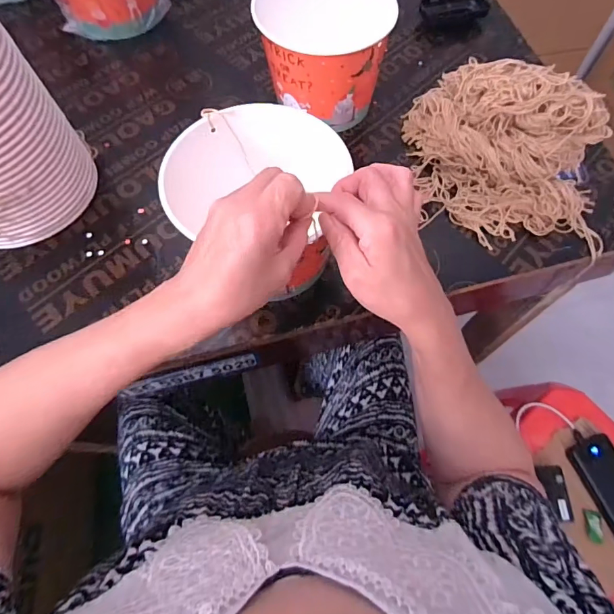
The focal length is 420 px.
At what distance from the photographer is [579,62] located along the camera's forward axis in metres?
1.27

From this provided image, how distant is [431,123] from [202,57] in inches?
14.13

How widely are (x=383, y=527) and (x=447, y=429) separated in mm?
109

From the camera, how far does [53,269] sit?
19.02 inches

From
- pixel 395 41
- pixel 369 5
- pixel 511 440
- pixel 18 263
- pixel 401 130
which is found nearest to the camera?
pixel 511 440

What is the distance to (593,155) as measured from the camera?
20.27 inches

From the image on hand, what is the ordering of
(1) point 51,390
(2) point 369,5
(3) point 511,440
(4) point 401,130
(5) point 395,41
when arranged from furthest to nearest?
(5) point 395,41 > (4) point 401,130 > (2) point 369,5 > (3) point 511,440 > (1) point 51,390

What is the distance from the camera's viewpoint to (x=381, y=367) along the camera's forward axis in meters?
0.66

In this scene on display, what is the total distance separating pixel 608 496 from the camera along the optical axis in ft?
2.18

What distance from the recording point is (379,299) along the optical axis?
0.31 metres

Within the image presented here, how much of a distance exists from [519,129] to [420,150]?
121 millimetres

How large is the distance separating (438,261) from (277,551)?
32.6 cm

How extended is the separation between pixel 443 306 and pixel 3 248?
47.9cm

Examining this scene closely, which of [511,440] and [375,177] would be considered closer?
[375,177]

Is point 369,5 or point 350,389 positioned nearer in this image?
point 369,5

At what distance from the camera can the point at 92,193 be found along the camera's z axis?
516 millimetres

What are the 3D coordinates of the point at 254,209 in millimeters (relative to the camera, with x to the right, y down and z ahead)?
(-33, -63, 266)

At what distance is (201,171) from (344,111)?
237 mm

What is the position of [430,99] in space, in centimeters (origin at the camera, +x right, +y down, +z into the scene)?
(16.5, -27.8, 52.6)

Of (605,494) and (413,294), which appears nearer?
(413,294)

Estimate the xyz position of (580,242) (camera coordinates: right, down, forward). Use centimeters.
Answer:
(32.6, -7.8, 47.4)

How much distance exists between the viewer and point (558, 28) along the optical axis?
1.27 meters

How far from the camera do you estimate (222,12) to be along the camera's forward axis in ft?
2.10
